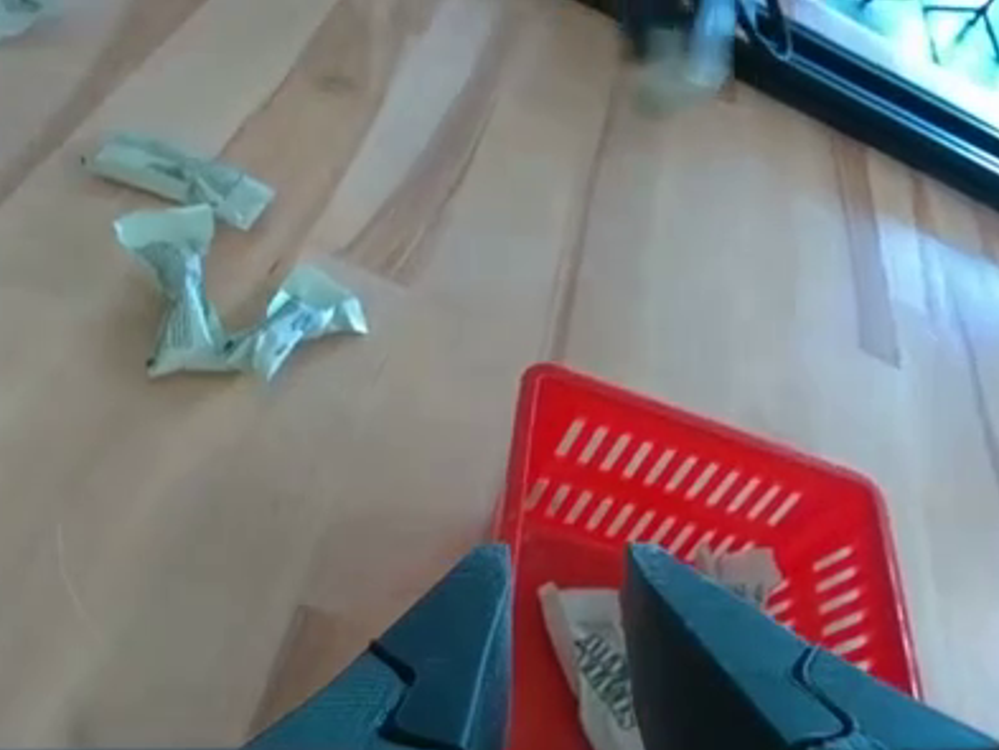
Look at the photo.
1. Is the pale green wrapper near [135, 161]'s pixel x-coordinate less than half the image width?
yes
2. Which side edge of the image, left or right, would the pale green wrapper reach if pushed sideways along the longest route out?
right
